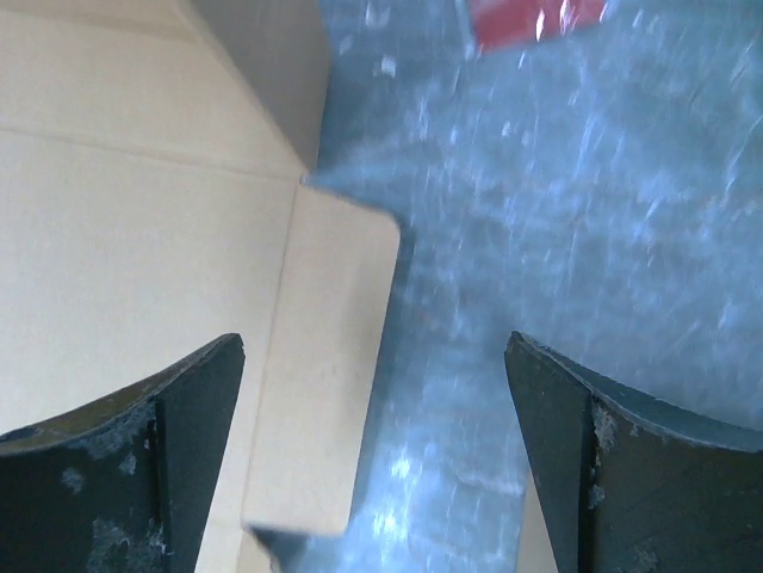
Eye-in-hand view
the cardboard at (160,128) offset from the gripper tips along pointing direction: 130mm
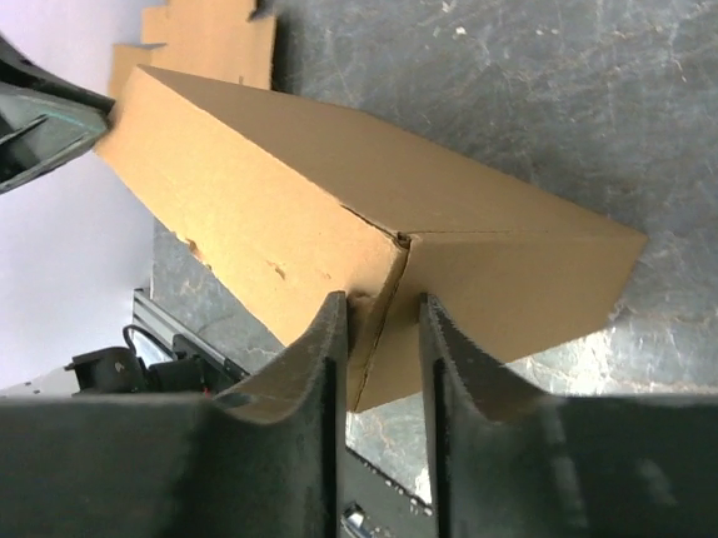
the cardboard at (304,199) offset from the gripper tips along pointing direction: 34mm
